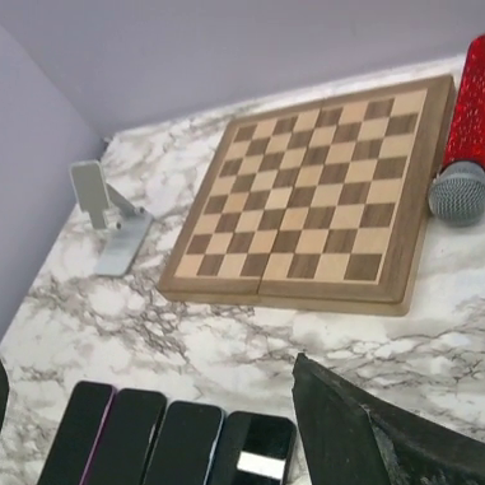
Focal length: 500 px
What is the distance between the camera and the wooden chessboard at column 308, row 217? No need to be exact.
539 millimeters
Would a move to the left bring the gripper in line with the wooden chessboard? Return a boolean.
False
